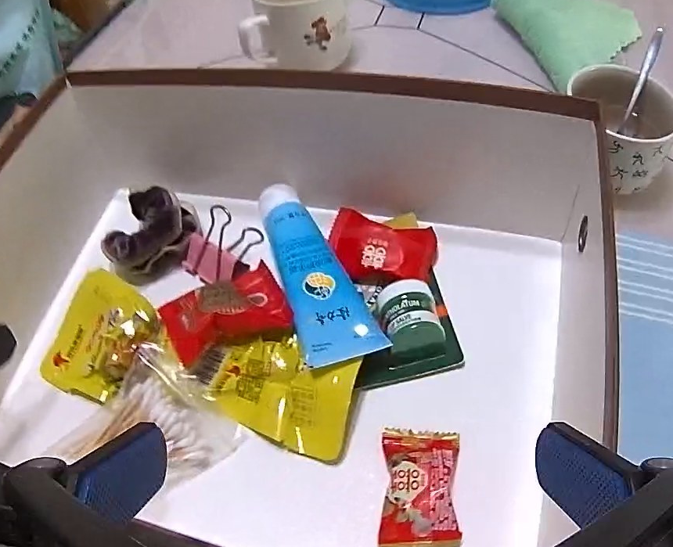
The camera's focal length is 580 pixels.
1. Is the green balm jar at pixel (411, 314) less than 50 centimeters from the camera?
Yes
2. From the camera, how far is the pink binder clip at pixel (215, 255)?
36.7 centimeters
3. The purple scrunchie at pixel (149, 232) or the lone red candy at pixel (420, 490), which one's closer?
The lone red candy
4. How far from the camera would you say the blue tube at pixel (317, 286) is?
33.1 centimeters
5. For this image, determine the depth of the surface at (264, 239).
39.3 centimeters
